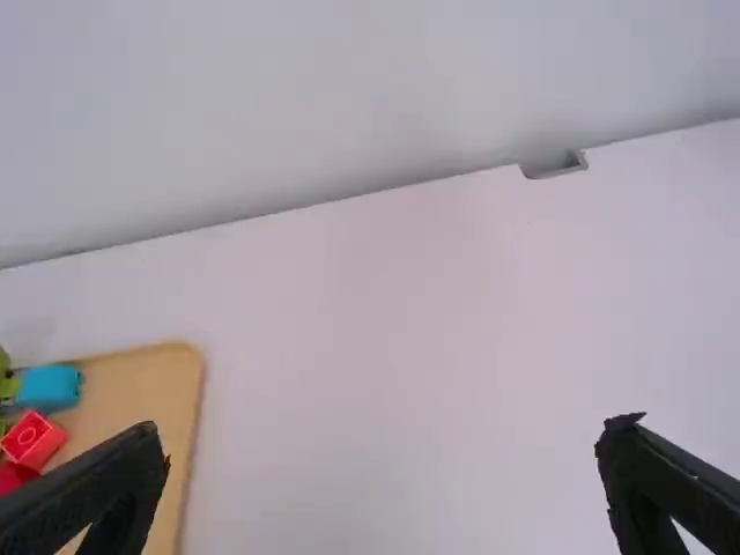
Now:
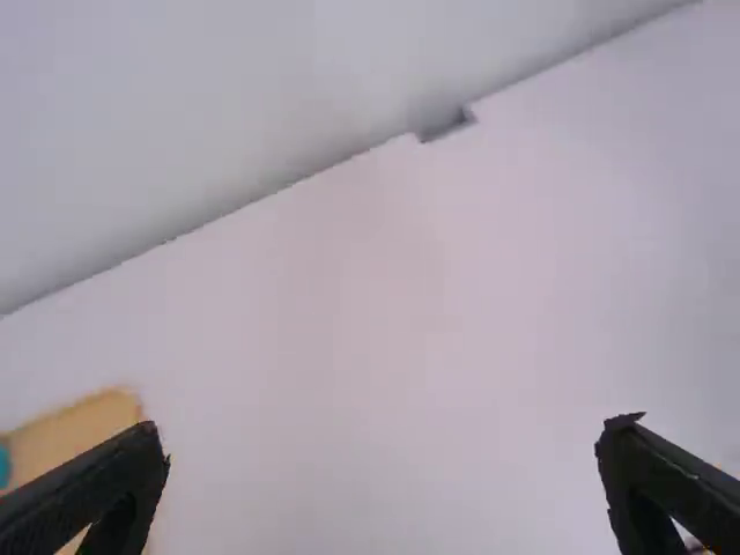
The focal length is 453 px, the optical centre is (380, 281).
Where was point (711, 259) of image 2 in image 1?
out of view
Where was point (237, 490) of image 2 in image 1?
[282, 471]
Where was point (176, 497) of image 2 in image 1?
[224, 461]
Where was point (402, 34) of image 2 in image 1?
[536, 68]
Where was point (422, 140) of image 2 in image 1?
[526, 174]
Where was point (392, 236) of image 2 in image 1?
[480, 263]
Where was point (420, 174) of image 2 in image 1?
[519, 208]
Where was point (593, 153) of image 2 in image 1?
[707, 227]
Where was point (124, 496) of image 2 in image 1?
on the gripper
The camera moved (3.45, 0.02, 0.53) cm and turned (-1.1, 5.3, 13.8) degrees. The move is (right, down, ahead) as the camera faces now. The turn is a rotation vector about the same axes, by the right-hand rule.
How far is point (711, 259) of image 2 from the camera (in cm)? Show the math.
In image 1: out of view, so can't triangulate
Depth ≈ 33.2 cm
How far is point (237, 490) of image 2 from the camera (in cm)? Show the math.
In image 1: (282, 471)
Lens distortion: small
Without the rotation = (282, 471) rotated by (1.1, -5.3, -13.8) degrees = (287, 488)
Shift in x = 287 − 237 = 50 px
Pixels from centre = 287 − 380 = -93 px
Depth = (focal length × move right − pixels from centre × move ahead) ÷ shift = (453 × 3.45 − (-93) × 0.53) ÷ 50 = (1562.85 − (-49.29)) ÷ 50 = 1612.14 ÷ 50 = 32.2 cm
